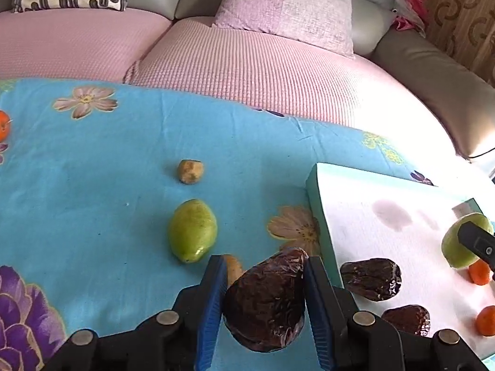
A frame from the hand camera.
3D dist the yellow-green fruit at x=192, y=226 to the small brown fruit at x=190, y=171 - 7 centimetres
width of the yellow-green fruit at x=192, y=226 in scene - 4 centimetres
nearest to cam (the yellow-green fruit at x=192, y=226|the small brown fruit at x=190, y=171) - the yellow-green fruit
